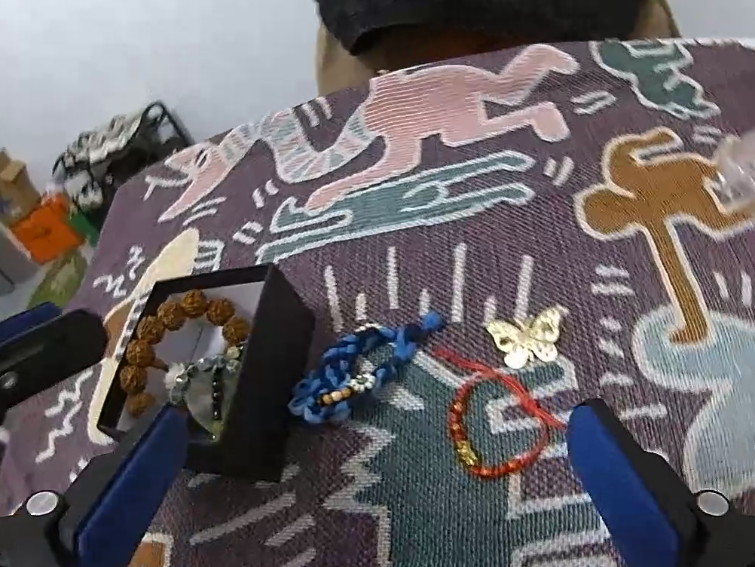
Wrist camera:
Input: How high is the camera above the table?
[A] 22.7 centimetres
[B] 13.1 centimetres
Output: A
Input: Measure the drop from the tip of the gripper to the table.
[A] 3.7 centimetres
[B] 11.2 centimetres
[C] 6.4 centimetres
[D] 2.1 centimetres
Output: B
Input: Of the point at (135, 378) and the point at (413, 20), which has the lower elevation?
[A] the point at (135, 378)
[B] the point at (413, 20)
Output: B
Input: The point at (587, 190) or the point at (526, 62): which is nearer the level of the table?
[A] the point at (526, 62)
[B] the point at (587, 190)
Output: B
